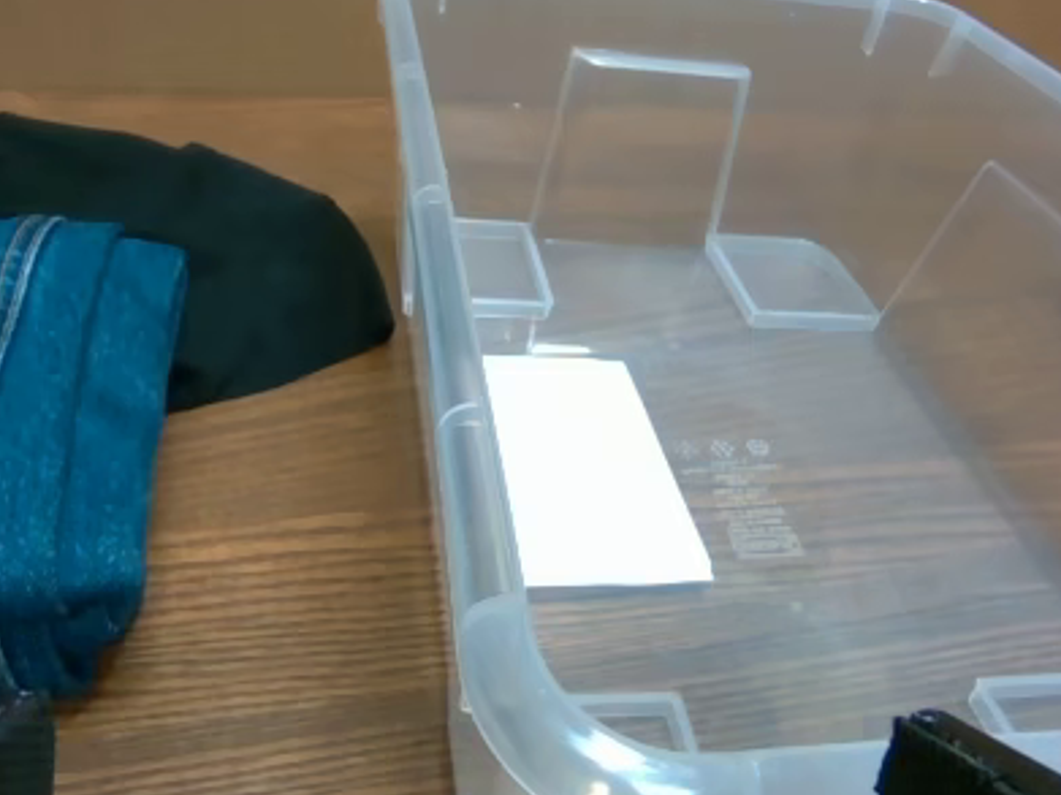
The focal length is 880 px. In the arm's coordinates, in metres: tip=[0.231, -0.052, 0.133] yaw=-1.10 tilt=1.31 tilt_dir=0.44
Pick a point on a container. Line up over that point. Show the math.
Container: at (856, 310)
Going straight down, the gripper lands: below the picture
Error right in the picture ≈ 0.213 m
Error up in the picture ≈ 0.333 m
Picture right, in the arm's axes = (cos(yaw), sin(yaw)) = (cos(-1.10), sin(-1.10)) = (0.454, -0.891)
Picture up, in the arm's axes = (-sin(yaw), cos(yaw)) = (0.891, 0.454)
Move = error right · picture right + error up · picture up = 0.213 · (0.454, -0.891) + 0.333 · (0.891, 0.454) = (0.393, -0.039) m
Goal = tip + move = (0.231, -0.052) + (0.393, -0.039) = (0.624, -0.091) m
Distance to move = √(0.393² + (-0.039)²) = 0.395 m
Lined up before the move (within 0.02 m)? 0.395 ≥ 0.02, so no
